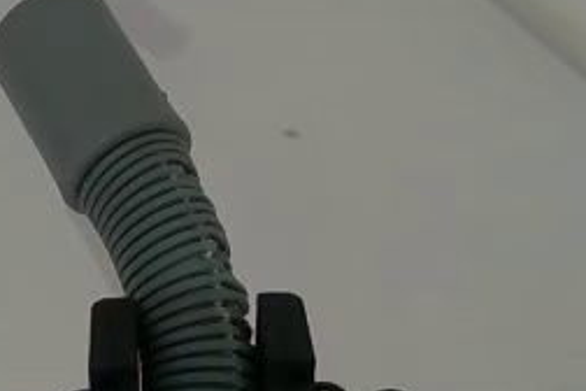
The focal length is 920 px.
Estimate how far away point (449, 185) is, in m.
0.33
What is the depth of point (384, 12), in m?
0.39
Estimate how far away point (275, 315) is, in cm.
16.3
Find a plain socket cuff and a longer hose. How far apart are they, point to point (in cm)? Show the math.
Plain socket cuff: pixel (70, 82), depth ≈ 17.5 cm
Longer hose: pixel (170, 268), depth ≈ 16.4 cm
Difference across the image ≈ 4.0 cm
Depth difference = 17.5 − 16.4 = 1.1 cm
Distance = √(difference across the image² + depth difference²) = √(4.0² + 1.1²) = 4.1 cm
